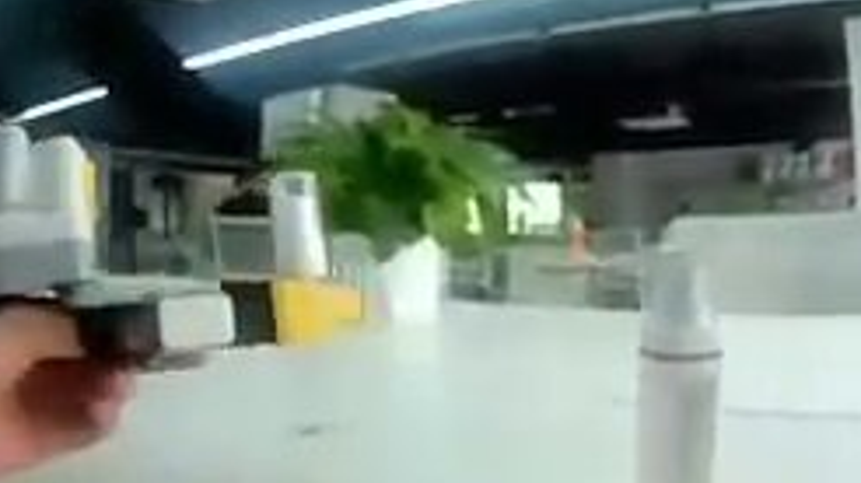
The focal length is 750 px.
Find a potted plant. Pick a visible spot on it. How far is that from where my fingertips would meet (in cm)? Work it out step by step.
Where the fingertips would meet: pixel (540, 478), depth ≈ 12.8 cm
Potted plant: pixel (411, 183), depth ≈ 98.5 cm
Ahead = object depth - fingertip depth = 98.5 - 12.8 = 85.7 cm
Right of the fingertips ≈ -10.0 cm
Down from the fingertips ≈ -4.3 cm
Straight-line distance = √(ahead² + right² + down²) = √(85.7² + (-10.0)² + (-4.3)²) = 86.4 cm
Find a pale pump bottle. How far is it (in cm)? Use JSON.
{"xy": [680, 358], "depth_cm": 26.5}
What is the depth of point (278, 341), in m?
0.301
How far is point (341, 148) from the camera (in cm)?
99.8
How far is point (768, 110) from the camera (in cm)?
548.2
